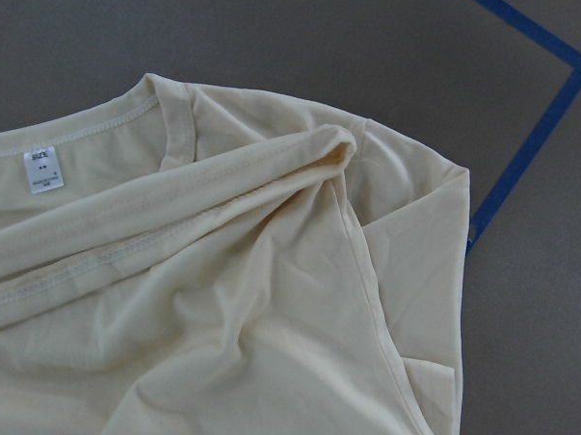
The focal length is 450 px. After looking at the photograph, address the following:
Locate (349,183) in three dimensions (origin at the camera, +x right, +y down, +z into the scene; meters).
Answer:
(0.034, -0.020, 0.257)

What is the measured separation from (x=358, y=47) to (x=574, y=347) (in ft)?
0.732

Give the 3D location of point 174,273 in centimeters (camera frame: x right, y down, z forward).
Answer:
(-6.3, 3.1, 24.1)

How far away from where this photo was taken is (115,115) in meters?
0.266

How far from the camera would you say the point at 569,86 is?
0.272m

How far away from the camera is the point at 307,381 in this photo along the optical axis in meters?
0.233

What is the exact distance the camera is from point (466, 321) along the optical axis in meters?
0.268

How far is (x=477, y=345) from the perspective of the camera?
267 millimetres

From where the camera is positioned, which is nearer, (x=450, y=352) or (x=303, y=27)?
(x=450, y=352)

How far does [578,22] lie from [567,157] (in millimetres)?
84

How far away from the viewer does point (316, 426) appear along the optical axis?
0.232m

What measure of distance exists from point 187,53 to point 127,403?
8.11 inches

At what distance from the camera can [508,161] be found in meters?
0.271

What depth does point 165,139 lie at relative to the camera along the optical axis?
0.869 feet

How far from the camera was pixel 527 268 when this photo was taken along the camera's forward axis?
268mm

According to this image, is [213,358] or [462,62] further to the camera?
[462,62]

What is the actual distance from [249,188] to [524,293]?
0.578ft

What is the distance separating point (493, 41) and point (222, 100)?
170mm

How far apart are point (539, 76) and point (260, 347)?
232 mm

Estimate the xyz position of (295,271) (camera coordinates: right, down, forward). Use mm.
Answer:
(3, 30, 247)

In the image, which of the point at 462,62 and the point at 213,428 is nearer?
the point at 213,428
